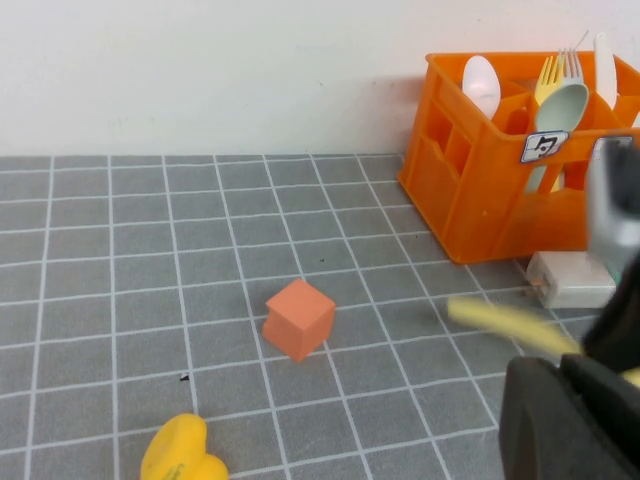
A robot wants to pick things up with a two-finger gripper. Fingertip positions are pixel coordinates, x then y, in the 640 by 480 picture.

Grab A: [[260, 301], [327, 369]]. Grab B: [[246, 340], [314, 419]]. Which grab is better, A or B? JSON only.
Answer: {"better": "A", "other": "misses"}

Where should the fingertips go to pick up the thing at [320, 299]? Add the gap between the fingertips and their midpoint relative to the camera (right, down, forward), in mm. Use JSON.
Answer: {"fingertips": [[244, 332], [350, 334]], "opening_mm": 81, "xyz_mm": [-14, 64, 458]}

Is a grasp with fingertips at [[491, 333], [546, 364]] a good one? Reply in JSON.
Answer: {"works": false, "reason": "too_narrow"}

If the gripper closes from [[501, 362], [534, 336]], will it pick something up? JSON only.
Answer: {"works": true}

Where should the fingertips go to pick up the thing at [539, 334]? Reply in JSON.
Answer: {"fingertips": [[487, 358], [522, 319]]}

